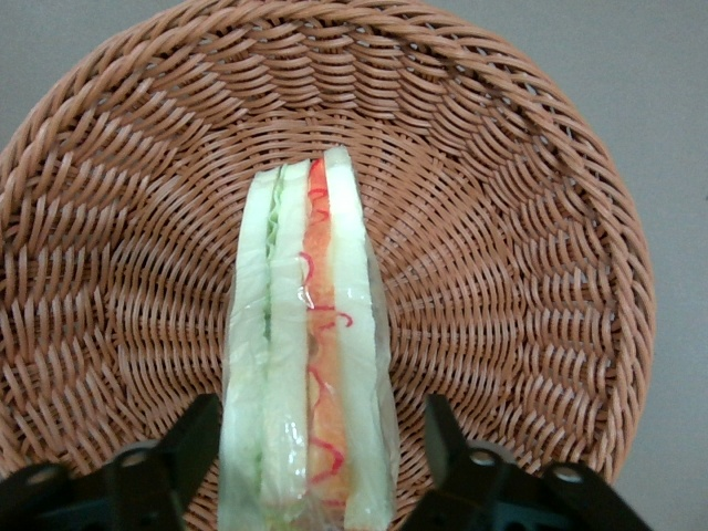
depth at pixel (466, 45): 16.6 centimetres
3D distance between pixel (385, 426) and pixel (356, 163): 12.8 centimetres
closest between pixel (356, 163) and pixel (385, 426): pixel (385, 426)
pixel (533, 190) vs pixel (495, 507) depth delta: 10.1 centimetres
